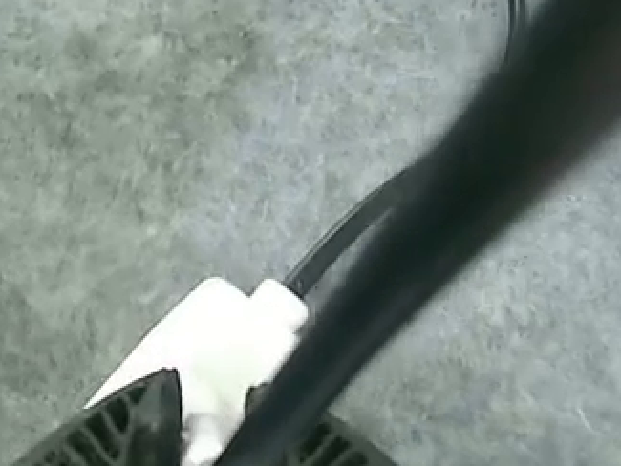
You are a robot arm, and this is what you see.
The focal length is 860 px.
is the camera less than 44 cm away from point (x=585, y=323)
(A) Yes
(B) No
A
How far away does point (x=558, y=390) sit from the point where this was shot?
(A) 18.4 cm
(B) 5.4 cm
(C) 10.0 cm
A
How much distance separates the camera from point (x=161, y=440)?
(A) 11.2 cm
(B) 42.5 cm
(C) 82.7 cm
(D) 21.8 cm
A
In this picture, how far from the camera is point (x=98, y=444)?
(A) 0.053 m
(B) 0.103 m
B
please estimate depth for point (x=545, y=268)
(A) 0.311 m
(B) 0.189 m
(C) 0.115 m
B
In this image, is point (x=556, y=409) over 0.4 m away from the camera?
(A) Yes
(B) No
B
